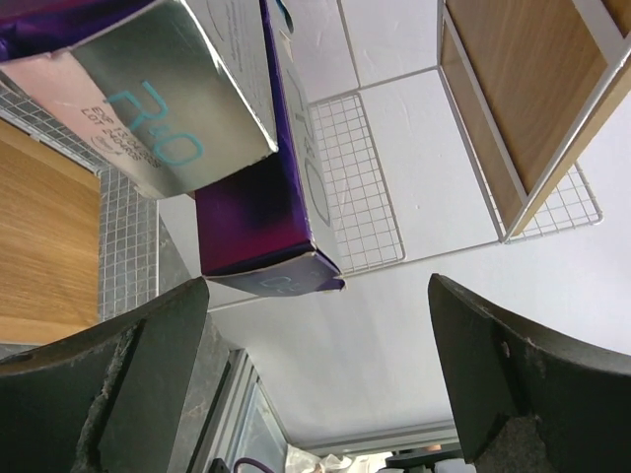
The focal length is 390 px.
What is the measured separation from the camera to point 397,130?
539mm

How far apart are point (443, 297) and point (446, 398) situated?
718 mm

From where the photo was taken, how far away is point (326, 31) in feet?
1.562

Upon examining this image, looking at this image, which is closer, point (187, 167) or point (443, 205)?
point (187, 167)

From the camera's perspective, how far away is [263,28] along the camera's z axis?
130mm

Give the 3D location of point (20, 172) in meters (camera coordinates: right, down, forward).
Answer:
(-0.266, -0.058, 0.338)

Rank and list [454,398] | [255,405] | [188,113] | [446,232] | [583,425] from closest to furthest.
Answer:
[583,425] < [188,113] < [454,398] < [446,232] < [255,405]

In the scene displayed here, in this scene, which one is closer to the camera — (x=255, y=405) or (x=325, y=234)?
(x=325, y=234)

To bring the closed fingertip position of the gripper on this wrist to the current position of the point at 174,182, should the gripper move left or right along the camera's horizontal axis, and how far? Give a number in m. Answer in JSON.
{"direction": "left", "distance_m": 0.037}

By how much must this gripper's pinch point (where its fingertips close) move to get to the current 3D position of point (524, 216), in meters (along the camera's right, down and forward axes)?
(0.145, -0.034, 0.123)

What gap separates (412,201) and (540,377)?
1.730 ft

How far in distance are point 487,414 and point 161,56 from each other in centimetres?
10.9

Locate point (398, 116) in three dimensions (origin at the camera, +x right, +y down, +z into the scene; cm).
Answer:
(10.7, -16.7, 53.1)

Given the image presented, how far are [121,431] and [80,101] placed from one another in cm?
7.0

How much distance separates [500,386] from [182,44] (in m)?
0.099

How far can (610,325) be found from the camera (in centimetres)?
66.9

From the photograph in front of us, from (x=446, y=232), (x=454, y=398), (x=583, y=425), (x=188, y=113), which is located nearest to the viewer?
(x=583, y=425)

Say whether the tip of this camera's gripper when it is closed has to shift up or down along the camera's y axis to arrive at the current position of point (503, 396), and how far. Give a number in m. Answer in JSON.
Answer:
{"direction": "down", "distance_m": 0.018}

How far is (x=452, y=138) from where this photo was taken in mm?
545

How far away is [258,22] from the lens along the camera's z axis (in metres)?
0.120

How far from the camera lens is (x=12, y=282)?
306 millimetres

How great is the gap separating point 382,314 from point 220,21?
0.633 metres

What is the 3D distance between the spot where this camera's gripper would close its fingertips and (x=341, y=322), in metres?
0.553

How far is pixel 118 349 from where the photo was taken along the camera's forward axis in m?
0.084

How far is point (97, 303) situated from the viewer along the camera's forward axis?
0.386 meters

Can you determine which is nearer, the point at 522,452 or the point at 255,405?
the point at 522,452

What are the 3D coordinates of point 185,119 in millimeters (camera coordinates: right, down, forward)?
(-30, -26, 84)
